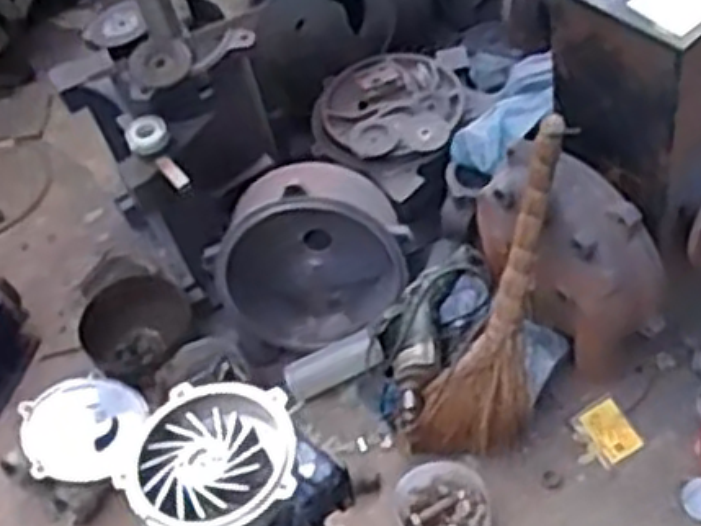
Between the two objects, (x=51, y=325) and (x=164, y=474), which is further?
(x=51, y=325)

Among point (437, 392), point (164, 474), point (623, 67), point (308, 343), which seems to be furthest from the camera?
point (308, 343)

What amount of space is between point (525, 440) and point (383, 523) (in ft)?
0.899

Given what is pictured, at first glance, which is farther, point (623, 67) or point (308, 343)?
point (308, 343)

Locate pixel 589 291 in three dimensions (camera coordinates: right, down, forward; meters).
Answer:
(0.359, 0.043, 1.535)

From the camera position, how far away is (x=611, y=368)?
5.654ft

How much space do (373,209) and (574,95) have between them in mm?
407

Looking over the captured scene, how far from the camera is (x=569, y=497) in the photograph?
1.637 metres

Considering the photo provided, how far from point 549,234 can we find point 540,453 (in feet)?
1.340

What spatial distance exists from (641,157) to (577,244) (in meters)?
0.155

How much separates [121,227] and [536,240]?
97.1 centimetres

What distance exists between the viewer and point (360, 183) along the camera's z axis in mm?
1721

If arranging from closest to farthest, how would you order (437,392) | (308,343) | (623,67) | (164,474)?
(164,474) < (623,67) < (437,392) < (308,343)

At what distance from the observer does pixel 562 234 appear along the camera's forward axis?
1.483 metres

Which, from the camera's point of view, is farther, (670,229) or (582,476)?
(582,476)

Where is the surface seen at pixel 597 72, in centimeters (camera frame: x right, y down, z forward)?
(34.7, -26.9, 143.7)

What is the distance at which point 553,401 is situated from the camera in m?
1.731

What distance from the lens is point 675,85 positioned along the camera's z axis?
133.0 centimetres

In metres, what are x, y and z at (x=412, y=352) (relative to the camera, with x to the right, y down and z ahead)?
(0.101, 0.144, 1.681)

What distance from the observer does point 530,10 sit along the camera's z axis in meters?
1.484

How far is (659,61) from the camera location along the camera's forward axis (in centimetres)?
133.9

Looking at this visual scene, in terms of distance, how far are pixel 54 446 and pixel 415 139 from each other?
81.9cm

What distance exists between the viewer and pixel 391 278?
181.9 cm
